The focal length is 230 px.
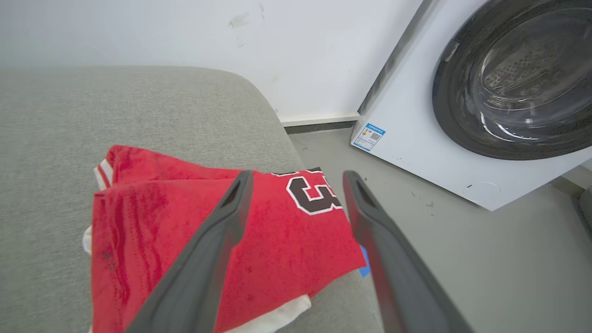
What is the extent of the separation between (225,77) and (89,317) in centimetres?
34.6

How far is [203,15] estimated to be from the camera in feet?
1.465

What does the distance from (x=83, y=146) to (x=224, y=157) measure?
0.437 ft

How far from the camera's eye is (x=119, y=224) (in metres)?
0.144

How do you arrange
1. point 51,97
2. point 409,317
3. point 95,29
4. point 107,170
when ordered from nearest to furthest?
point 409,317 → point 107,170 → point 51,97 → point 95,29

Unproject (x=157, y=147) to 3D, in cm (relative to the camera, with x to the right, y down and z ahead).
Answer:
(-14.6, -1.7, 23.9)

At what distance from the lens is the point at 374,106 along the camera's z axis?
30.78 inches

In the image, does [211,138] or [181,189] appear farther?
[211,138]

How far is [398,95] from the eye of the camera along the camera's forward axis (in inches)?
28.79

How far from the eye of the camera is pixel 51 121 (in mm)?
222

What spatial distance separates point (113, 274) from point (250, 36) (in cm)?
51.9

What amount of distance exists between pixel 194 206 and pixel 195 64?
0.462m

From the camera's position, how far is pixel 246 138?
292mm

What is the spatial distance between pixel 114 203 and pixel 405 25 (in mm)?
763

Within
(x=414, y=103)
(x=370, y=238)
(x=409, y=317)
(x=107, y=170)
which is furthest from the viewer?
(x=414, y=103)

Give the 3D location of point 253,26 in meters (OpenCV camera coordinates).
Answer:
(-0.092, -0.304, 0.496)

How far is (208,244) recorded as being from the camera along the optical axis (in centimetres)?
7.0

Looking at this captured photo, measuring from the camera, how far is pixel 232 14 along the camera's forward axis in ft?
1.520

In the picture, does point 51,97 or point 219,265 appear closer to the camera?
point 219,265

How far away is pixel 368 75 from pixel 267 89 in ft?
1.090

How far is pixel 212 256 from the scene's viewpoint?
2.65 inches

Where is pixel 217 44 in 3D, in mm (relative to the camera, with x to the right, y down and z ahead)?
(-173, -264, 498)
